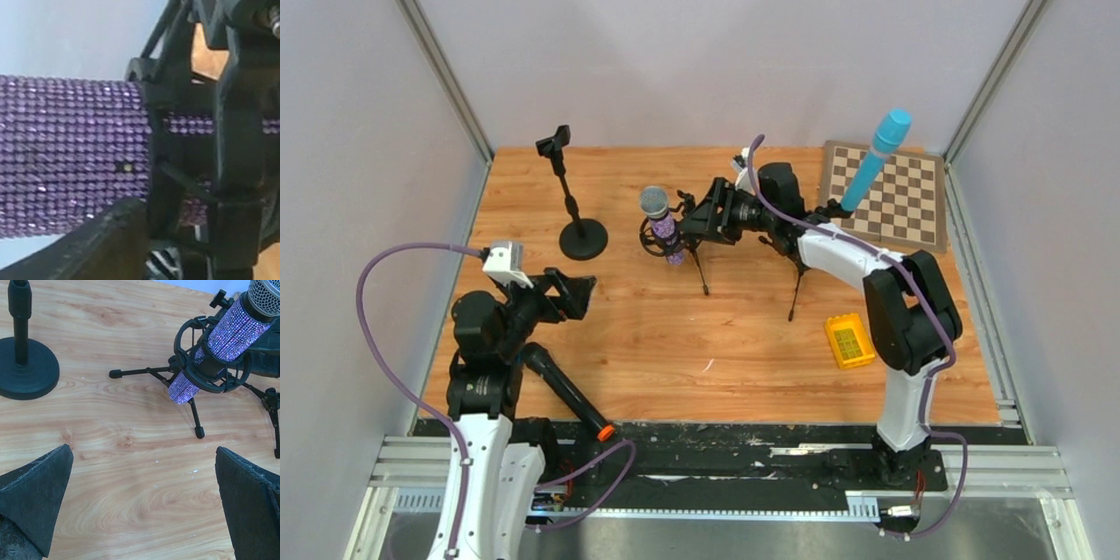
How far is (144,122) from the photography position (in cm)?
15.5

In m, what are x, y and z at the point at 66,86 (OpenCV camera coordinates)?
(-0.017, -0.013, 0.161)

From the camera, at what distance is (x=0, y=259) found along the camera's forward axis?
2.843ft

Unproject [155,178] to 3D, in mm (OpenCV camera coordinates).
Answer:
(4, 9, 150)

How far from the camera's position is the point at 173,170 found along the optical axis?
5.77 inches

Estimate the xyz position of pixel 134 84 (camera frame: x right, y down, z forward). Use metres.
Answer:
(-0.001, -0.015, 0.165)

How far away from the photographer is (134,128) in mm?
154

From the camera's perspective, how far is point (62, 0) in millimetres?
676

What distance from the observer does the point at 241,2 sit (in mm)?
96

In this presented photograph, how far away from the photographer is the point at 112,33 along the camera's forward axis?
2.314ft

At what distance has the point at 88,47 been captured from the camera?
713 mm

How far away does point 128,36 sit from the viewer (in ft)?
2.33

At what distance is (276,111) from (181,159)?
3.0 centimetres

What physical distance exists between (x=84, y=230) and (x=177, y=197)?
34 millimetres
